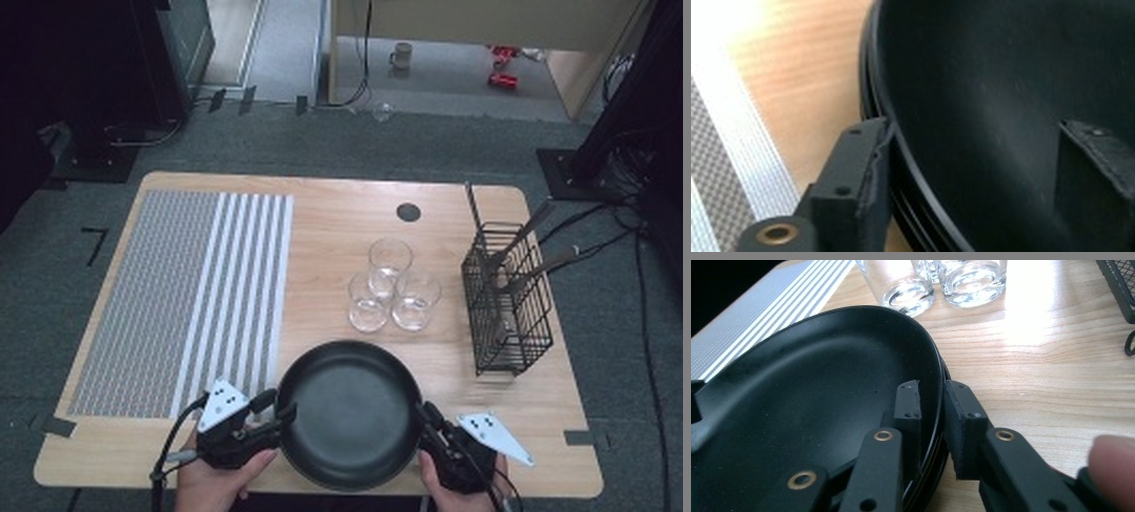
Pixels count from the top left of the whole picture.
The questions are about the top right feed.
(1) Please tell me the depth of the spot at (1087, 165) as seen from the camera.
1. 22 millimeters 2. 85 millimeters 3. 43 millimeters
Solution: 2. 85 millimeters
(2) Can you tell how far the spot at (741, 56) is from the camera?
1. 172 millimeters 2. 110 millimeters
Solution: 1. 172 millimeters
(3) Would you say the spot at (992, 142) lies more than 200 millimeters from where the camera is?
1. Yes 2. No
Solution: 2. No
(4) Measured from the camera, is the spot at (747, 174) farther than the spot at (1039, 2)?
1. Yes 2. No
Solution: 2. No
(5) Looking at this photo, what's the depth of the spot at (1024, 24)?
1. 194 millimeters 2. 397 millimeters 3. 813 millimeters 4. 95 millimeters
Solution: 1. 194 millimeters
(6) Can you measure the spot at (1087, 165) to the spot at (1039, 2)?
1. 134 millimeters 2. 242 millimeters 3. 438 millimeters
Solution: 1. 134 millimeters
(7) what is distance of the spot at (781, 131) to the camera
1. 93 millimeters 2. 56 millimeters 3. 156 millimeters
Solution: 3. 156 millimeters
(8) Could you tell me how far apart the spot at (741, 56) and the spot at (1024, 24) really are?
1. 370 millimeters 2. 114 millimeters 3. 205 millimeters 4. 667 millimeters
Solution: 2. 114 millimeters
